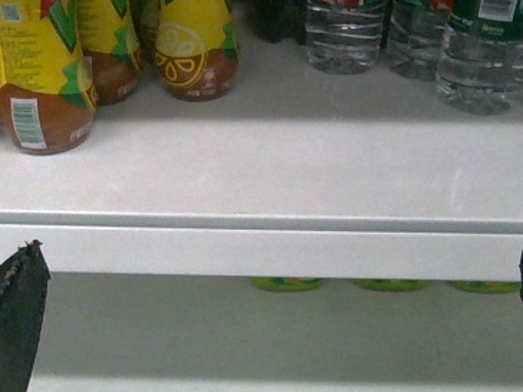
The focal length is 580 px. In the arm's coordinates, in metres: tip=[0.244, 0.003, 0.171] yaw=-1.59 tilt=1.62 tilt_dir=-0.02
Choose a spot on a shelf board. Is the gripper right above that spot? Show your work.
Shelf board: at (309, 173)
Where the gripper would land: below the picture
Gap right in the picture ~ 0.044 m
Gap up in the picture ~ 0.242 m
Picture right, in the arm's axes = (cos(yaw), sin(yaw)) = (cos(-1.59), sin(-1.59)) = (-0.019, -1.000)
Picture up, in the arm's axes = (-sin(yaw), cos(yaw)) = (1.000, -0.019)
Move = gap right * picture right + gap up * picture up = 0.044 * (-0.019, -1.000) + 0.242 * (1.000, -0.019) = (0.241, -0.049) m
Target = tip + move = (0.244, 0.003) + (0.241, -0.049) = (0.485, -0.046) m
Distance to move = sqrt(0.241**2 + (-0.049)**2) = 0.246 m
Lined up (within 0.02 m)? 0.246 >= 0.02, so no
